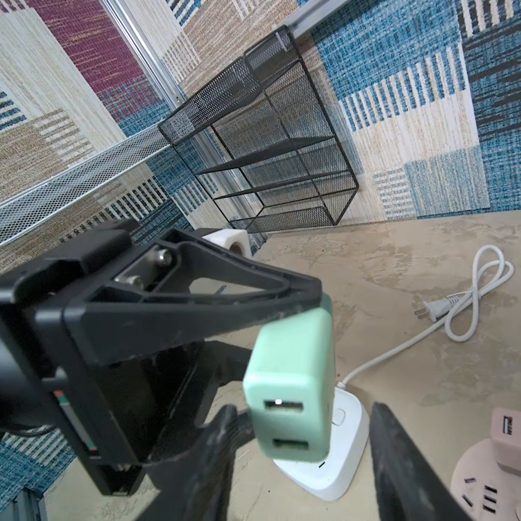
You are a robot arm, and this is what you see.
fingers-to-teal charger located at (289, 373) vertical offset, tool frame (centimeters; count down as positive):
-2
